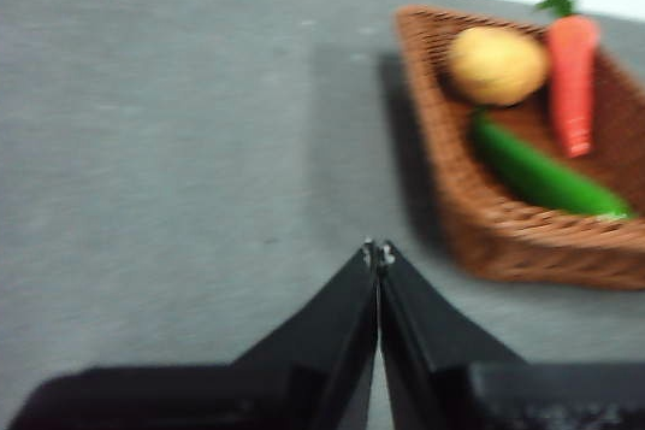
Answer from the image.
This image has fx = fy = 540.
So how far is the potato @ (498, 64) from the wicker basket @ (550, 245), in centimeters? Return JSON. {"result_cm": 19.7}
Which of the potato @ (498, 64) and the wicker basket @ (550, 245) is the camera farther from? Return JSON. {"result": "potato"}
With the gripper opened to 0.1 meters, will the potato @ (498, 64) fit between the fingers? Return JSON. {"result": true}
